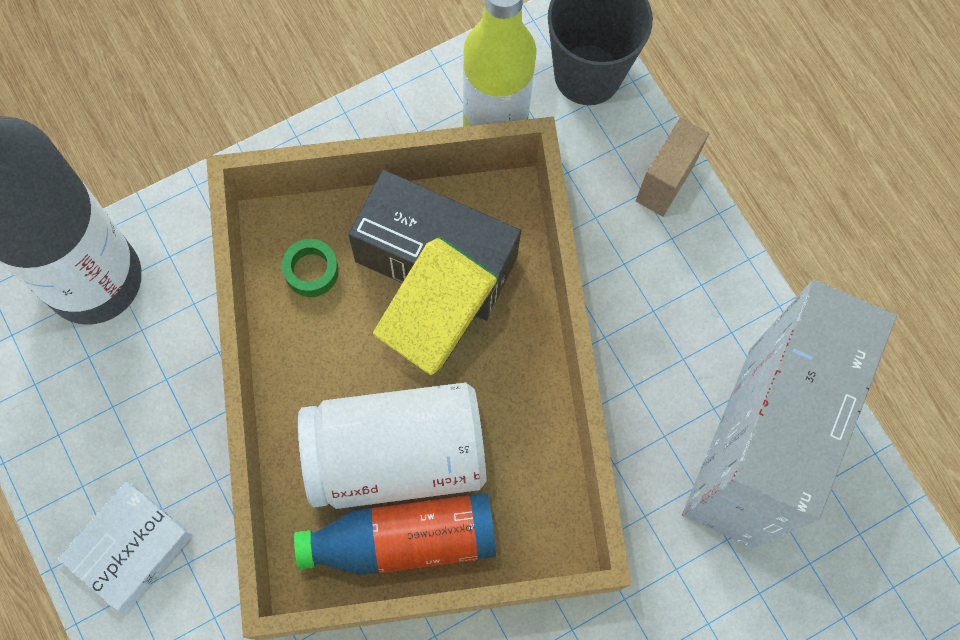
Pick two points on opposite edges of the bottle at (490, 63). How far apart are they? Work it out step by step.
Real size ≈ 5.8 cm
Edges: (463, 63), (534, 63)
Size in pixels = 534 − 463 = 71 px
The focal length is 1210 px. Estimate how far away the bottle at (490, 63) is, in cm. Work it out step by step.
Depth = focal length × real size ÷ size in pixels = 1210 × 5.8 ÷ 71 = 98.8 cm
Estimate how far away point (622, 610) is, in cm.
100.0
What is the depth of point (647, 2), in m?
1.044
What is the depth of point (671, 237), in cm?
109.3
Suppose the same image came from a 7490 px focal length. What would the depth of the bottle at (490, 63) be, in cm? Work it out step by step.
Depth = focal length × real size ÷ size in pixels = 7490 × 5.8 ÷ 71 = 611.9 cm
